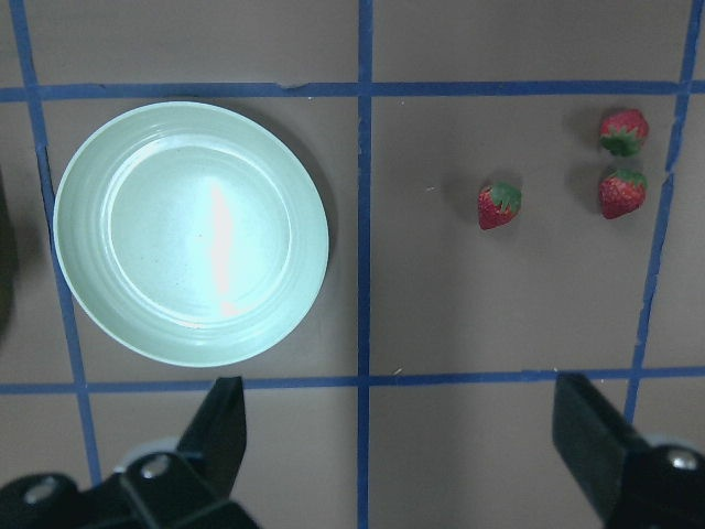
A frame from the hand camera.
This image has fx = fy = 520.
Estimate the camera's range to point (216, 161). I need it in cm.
I'd say 37.7 cm.

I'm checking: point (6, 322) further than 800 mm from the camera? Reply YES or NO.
NO

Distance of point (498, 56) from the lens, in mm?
Close to 371 mm.

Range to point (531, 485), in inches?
Its depth is about 18.9 in.

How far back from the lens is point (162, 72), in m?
That's 0.365 m.

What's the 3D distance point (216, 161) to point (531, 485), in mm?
Approximately 400 mm.

